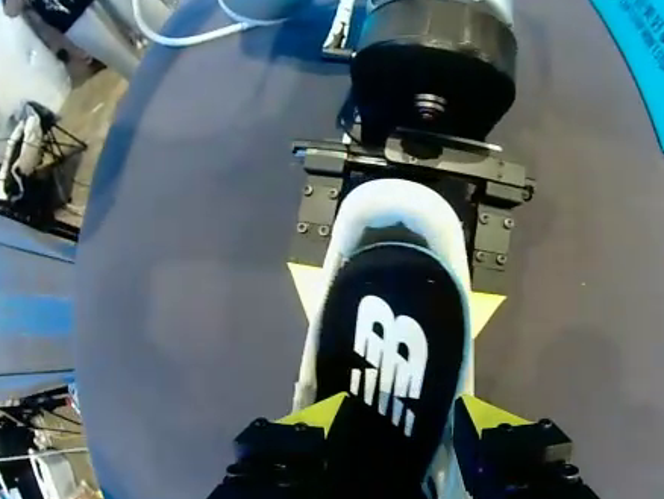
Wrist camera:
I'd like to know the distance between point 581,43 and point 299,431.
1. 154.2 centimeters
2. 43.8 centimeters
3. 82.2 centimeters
2
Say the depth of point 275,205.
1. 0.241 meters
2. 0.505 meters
1
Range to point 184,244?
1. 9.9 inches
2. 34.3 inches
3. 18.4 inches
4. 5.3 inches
1
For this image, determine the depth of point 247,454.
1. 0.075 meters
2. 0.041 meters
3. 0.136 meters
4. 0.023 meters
1
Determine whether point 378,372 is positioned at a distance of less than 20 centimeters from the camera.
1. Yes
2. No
1
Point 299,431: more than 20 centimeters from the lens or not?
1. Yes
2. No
2
